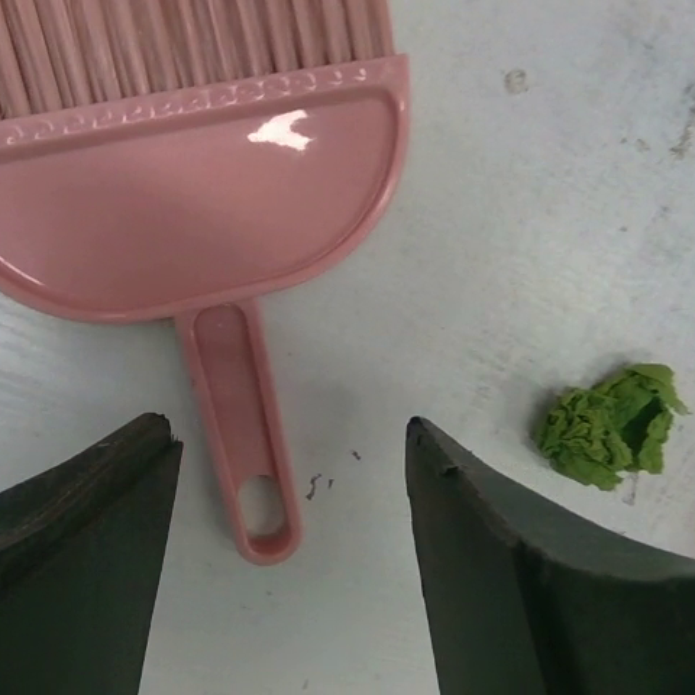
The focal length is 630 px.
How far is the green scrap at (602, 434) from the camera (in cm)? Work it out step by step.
Physical size ~ 4.6 cm
Opposite edges: (546, 457), (682, 403)
Apparent size = sqrt((682 - 546)**2 + (457 - 403)**2) = 146 px
Distance from the camera = focal length * physical size / apparent size = 630 * 4.6 / 146 = 19.8 cm
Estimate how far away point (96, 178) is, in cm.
15.5
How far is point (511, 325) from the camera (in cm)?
19.3
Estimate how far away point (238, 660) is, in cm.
20.0
